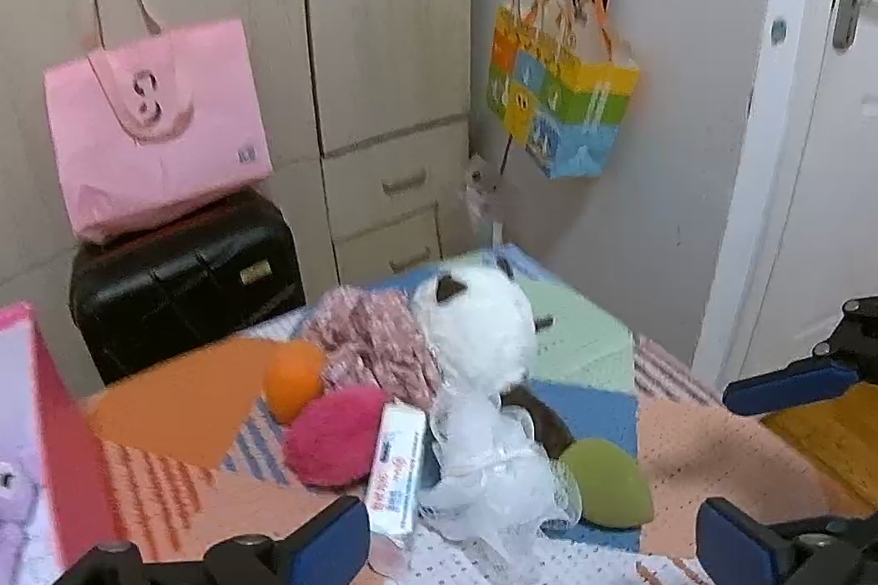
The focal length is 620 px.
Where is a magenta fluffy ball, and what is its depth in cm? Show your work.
Location: (337, 435)
Endpoints: (318, 489), (341, 386)
Size in the image = √((341 − 318)² + (489 − 386)²) = 106 px
Real size ≈ 5.6 cm
Distance from the camera = focal length × real size ÷ size in the image = 620 × 5.6 ÷ 106 = 32.8 cm
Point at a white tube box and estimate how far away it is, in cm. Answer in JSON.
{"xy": [396, 476], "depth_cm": 28.1}
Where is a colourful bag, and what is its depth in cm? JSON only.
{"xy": [562, 88], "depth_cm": 82.3}
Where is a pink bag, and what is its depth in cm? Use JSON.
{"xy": [158, 122], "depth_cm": 70.3}
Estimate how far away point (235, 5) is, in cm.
77.3
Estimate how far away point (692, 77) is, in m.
0.763
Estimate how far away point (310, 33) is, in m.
0.891
